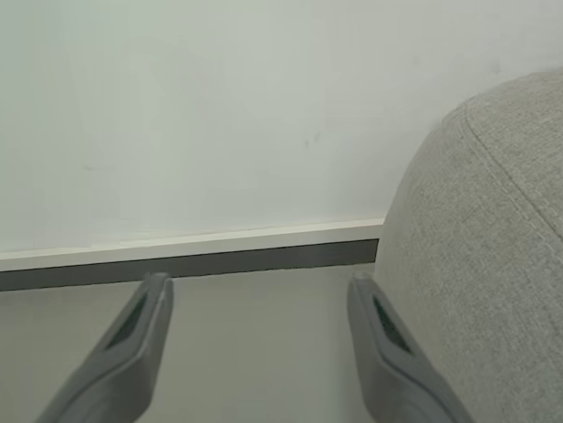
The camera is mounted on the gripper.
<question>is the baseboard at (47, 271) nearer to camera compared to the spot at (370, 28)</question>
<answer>no</answer>
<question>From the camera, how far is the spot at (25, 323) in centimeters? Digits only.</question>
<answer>61.3</answer>
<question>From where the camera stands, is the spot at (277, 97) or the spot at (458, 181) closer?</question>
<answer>spot at (458, 181)</answer>
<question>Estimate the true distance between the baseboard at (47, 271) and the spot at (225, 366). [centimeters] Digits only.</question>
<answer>32.9</answer>
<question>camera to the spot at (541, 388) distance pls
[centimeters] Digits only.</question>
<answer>14.4</answer>
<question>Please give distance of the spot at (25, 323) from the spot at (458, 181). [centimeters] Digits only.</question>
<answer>62.0</answer>
